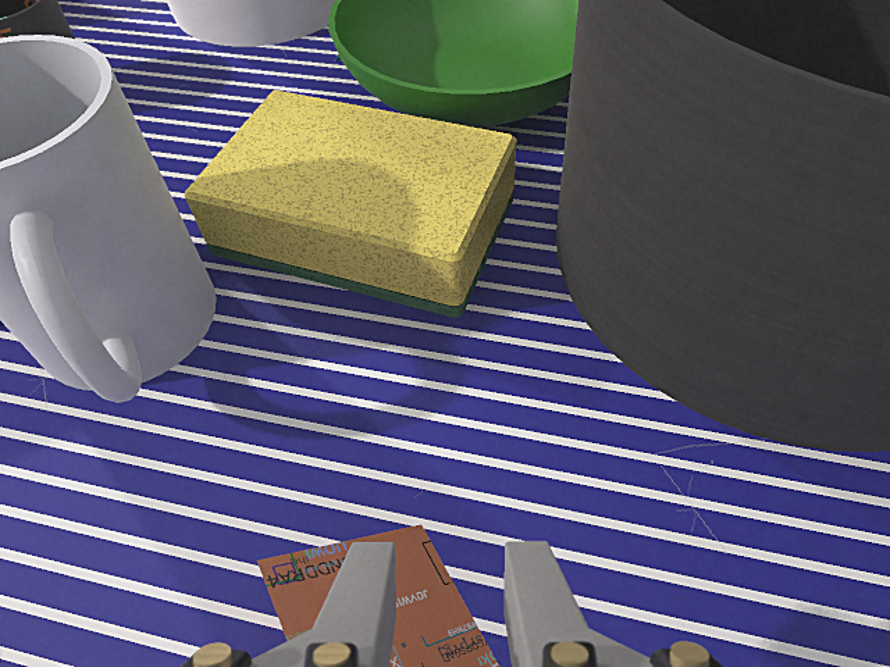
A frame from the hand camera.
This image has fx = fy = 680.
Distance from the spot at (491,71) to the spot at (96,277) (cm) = 23.2
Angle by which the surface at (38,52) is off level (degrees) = 90
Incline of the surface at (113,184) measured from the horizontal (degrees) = 90
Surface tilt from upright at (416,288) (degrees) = 2
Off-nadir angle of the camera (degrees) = 37
